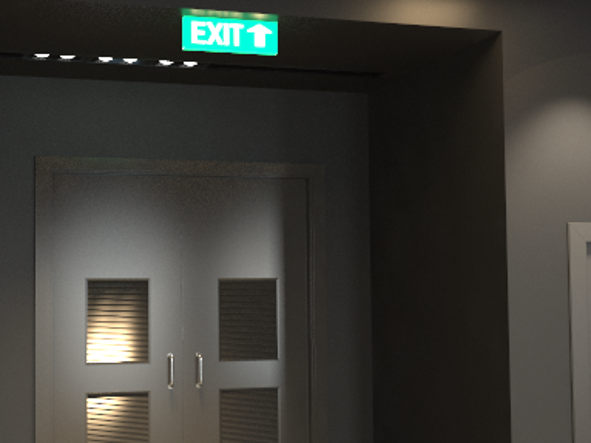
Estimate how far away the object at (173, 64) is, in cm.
884.4
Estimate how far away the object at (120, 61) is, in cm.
870.3
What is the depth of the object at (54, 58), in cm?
856.3
